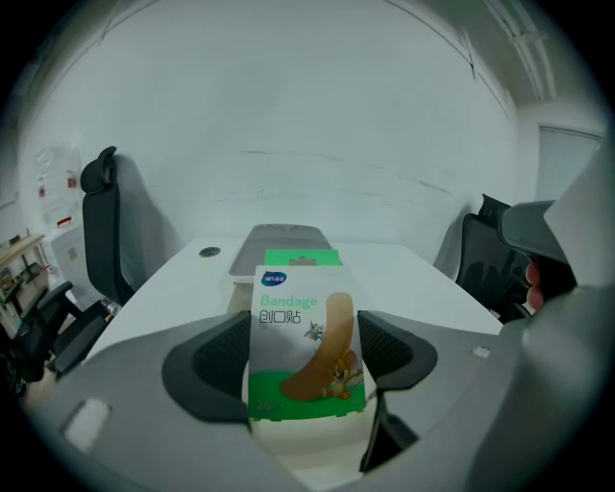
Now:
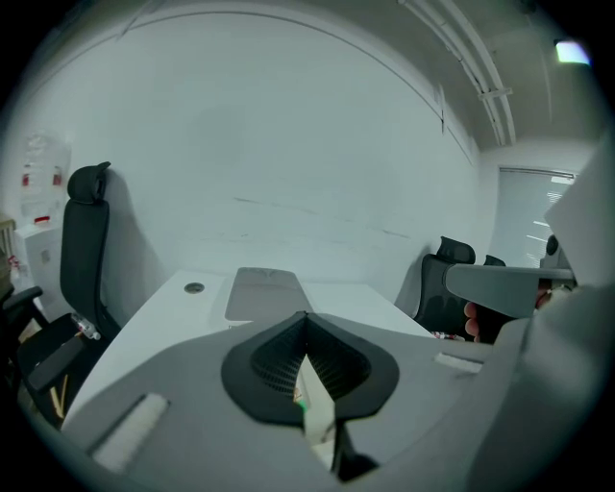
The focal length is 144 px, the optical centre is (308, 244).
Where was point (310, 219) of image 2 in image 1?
[334, 166]
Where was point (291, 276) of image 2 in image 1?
[315, 230]
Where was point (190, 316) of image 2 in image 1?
[202, 279]
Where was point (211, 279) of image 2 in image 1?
[228, 241]
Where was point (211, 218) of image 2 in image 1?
[222, 176]
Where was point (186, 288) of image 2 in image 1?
[201, 253]
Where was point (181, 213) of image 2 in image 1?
[190, 177]
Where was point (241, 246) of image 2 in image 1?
[257, 203]
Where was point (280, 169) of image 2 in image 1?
[291, 112]
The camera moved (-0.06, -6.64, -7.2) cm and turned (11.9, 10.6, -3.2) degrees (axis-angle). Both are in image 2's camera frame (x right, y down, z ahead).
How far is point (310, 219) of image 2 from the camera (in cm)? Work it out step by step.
Same point in image 1: (334, 166)
Lens distortion: too large to triangulate
Estimated depth ~ 60.4 cm
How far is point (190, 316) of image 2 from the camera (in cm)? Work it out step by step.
Same point in image 1: (202, 279)
Lens distortion: too large to triangulate
Estimated depth ~ 29.8 cm
